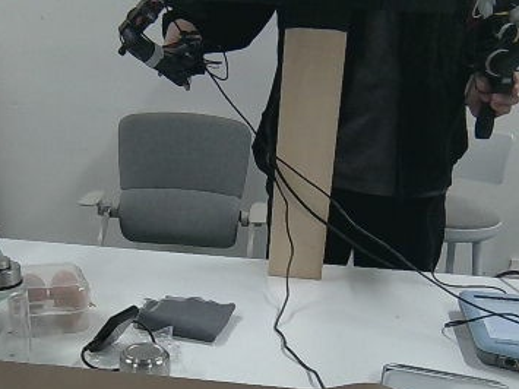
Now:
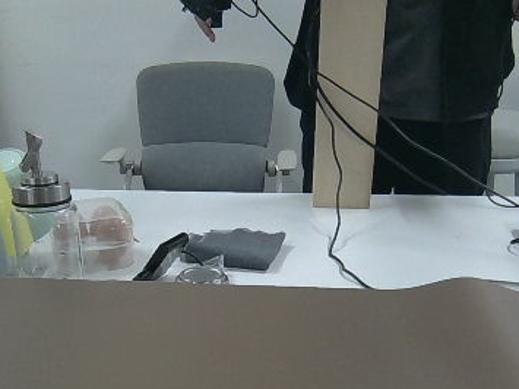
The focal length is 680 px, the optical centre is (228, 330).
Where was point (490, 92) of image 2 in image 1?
[443, 172]
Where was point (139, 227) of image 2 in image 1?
[97, 291]
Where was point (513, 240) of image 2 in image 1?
[448, 323]
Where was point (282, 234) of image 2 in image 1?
[232, 305]
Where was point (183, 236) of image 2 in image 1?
[134, 308]
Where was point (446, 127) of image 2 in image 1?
[401, 203]
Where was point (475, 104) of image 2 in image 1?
[429, 183]
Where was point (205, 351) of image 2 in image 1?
out of view
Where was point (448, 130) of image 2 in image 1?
[402, 206]
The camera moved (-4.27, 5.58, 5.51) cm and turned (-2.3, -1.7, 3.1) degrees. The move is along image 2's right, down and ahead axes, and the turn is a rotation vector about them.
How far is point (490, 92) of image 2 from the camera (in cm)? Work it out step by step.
In image 1: (443, 172)
Lens distortion: small
Without the rotation = (443, 172) rotated by (2.3, 1.7, -3.1) degrees = (458, 129)
Shift in y = 129 - 92 = 37 px
Pixels from centre = 129 - 330 = -201 px
Depth = (focal length × move down - pixels from centre × move ahead) / shift = (680 × 5.58 - (-201) × 5.51) / 37 = (3794.4 - (-1107.51)) / 37 = 4901.91 / 37 = 132.5 cm
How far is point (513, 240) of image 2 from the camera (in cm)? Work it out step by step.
In image 1: (448, 323)
Lens distortion: small
Without the rotation = (448, 323) rotated by (2.3, 1.7, -3.1) degrees = (469, 283)
Shift in x = 469 - 513 = -44 px
Pixels from centre = 469 - 228 = 241 px
Depth = (focal length × move right - pixels from centre × move ahead) / shift = (680 × (-4.27) - 241 × 5.51) / (-44) = (-2903.6 - 1327.91) / (-44) = -4231.51 / (-44) = 96.2 cm
